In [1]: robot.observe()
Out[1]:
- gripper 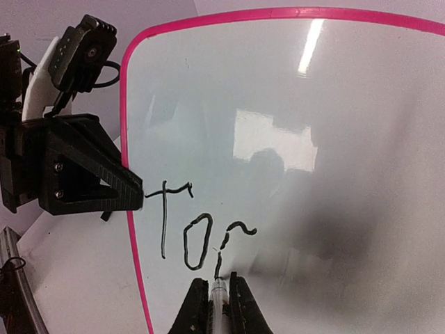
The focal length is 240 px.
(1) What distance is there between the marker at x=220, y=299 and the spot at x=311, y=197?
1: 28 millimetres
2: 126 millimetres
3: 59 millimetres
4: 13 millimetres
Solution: 3
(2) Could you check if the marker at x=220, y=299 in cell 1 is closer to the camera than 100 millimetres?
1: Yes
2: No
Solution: 1
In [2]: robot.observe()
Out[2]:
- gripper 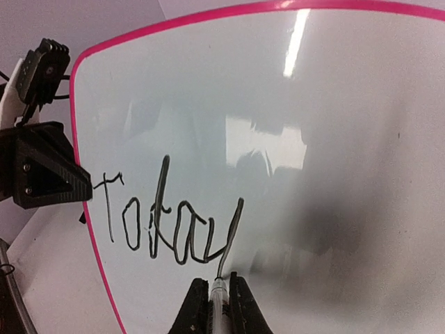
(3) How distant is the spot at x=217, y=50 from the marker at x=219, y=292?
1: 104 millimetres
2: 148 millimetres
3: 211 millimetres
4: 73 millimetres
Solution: 1
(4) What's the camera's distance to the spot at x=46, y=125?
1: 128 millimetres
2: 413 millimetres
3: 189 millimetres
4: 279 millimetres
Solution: 3
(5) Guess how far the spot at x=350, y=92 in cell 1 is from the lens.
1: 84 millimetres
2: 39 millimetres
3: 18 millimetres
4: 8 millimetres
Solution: 1
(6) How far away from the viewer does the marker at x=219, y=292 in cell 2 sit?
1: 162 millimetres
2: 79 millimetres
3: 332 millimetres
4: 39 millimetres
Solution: 2
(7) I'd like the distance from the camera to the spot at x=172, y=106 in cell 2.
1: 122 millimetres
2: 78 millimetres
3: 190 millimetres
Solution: 1
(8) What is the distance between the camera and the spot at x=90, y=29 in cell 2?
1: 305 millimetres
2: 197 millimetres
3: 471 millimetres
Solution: 3
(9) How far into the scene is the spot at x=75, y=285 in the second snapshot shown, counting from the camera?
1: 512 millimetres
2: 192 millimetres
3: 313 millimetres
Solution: 3
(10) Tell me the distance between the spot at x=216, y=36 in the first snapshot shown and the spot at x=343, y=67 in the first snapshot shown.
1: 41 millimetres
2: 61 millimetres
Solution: 2
